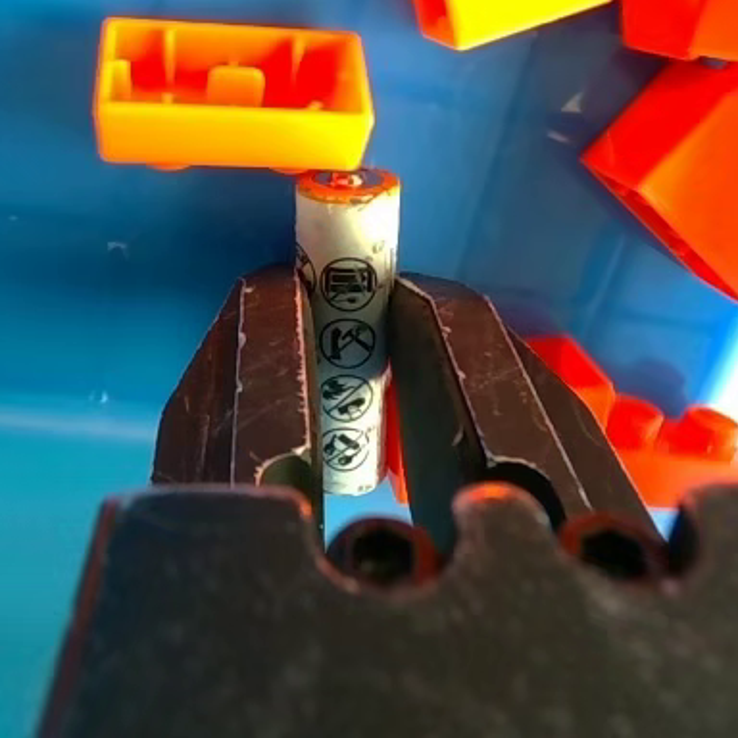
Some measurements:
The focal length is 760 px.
### What are the coordinates, in cm, of the battery in a camera-centered frame with axes x right, y down, z forward?
[0.7, -0.9, 10.0]

